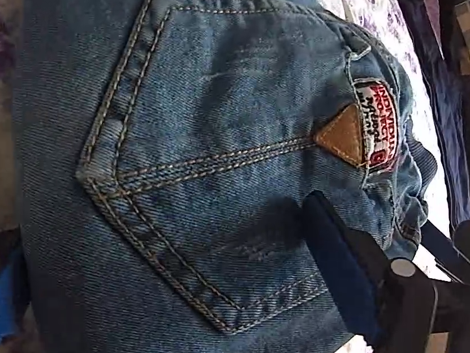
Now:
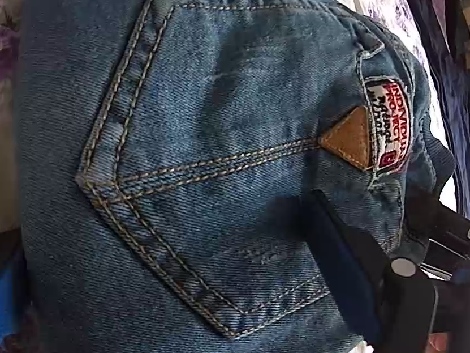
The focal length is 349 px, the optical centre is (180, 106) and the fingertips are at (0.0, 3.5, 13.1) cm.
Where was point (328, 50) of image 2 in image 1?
[318, 51]
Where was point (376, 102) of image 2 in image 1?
[364, 103]
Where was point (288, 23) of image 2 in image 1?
[279, 26]
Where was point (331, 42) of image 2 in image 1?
[320, 43]
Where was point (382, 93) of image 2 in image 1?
[369, 94]
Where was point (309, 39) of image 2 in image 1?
[299, 41]
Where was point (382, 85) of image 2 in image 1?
[370, 86]
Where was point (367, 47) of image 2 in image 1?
[355, 49]
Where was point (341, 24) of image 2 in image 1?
[328, 28]
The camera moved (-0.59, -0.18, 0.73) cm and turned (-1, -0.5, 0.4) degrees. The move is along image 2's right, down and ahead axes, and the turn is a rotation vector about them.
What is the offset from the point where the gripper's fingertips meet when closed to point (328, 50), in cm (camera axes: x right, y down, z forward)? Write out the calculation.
In image 1: (318, 51)
Lens distortion: too large to triangulate
Depth by eye ≈ 12.1 cm
Right of the camera ≈ 5.5 cm
Down from the camera ≈ -2.1 cm
From the fingertips = (right, down, depth) − fingertips = (5.5, -2.1, 12.1) − (0.0, 3.5, 13.1) = (5.5, -5.6, -1.0) cm
Between the fingers? no
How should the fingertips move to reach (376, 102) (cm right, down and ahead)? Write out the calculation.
In image 1: (364, 103)
Lens distortion: too large to triangulate
Depth by eye ≈ 11.9 cm
Right of the camera ≈ 7.5 cm
Down from the camera ≈ -0.1 cm
From the fingertips = (right, down, depth) − fingertips = (7.5, -0.1, 11.9) − (0.0, 3.5, 13.1) = (7.5, -3.6, -1.2) cm
Between the fingers? no
